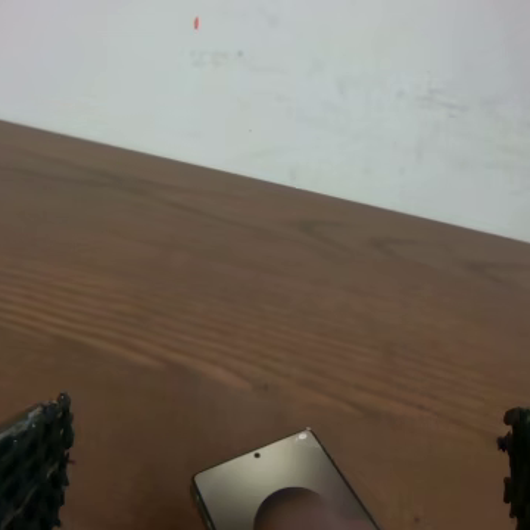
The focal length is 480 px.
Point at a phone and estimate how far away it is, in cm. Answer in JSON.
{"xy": [277, 488], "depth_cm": 25.3}
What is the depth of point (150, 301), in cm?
37.5
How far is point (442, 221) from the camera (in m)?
0.62
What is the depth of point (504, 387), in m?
0.37
